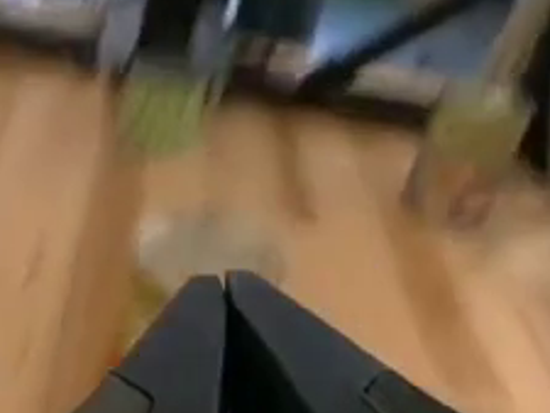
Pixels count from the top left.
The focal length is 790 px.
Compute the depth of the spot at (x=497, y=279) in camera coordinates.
Roughly 592 millimeters.
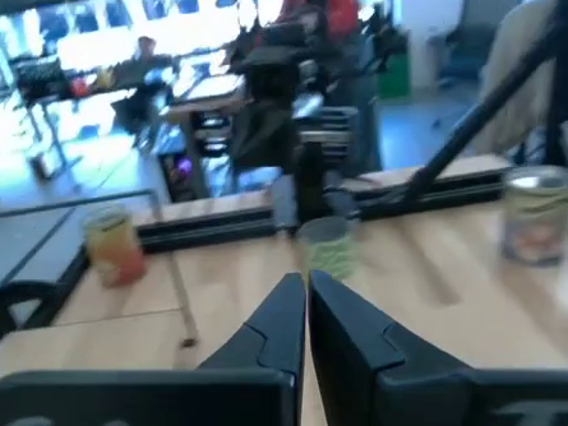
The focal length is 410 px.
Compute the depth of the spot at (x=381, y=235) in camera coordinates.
Roughly 588 millimeters.
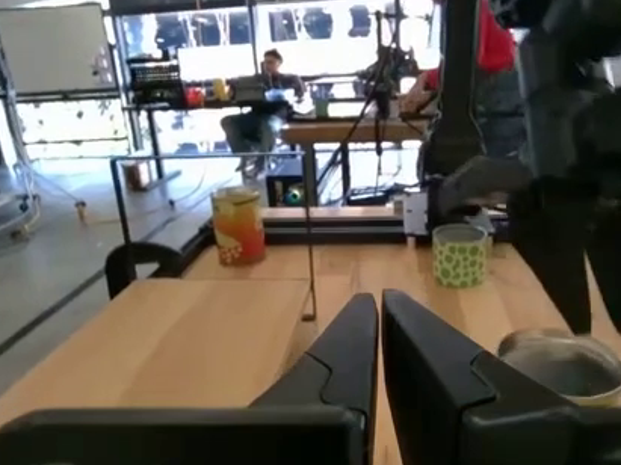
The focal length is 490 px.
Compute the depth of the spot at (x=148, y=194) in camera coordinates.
Roughly 3716 millimeters.
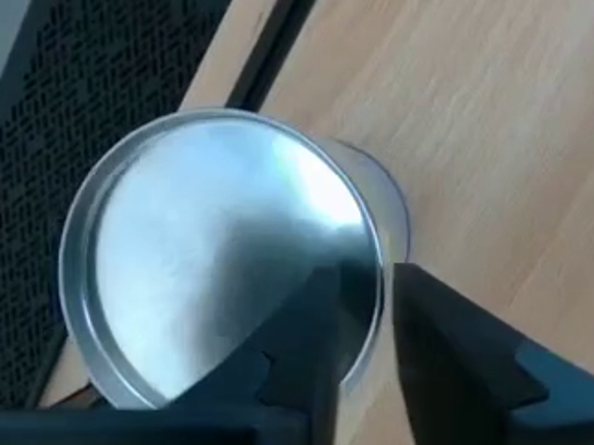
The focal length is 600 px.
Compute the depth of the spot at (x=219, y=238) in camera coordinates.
Roughly 112 millimeters.
